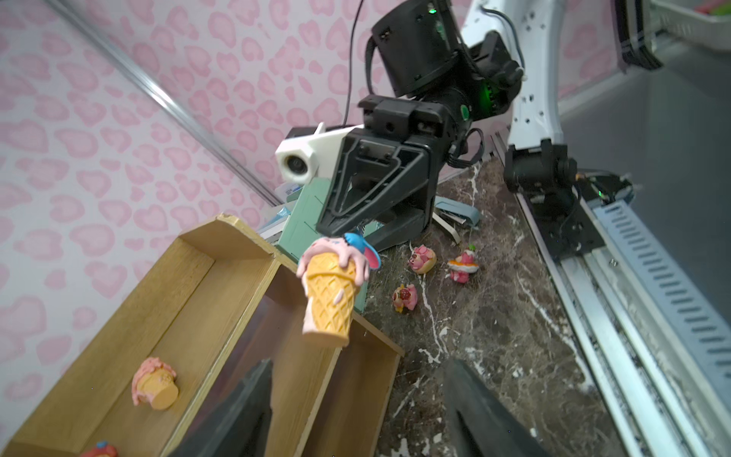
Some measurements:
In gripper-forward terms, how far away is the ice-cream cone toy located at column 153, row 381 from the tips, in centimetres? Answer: Counting only the direction the gripper points, the ice-cream cone toy located at column 153, row 381 is ahead of the jaw tips by 11.2 cm.
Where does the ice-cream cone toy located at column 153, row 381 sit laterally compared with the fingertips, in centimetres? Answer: Taken left-right from the claw, the ice-cream cone toy located at column 153, row 381 is located 21.7 cm left.
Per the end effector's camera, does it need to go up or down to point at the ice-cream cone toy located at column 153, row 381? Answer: From the wrist cam's viewpoint, getting the tool on the ice-cream cone toy located at column 153, row 381 means going down.
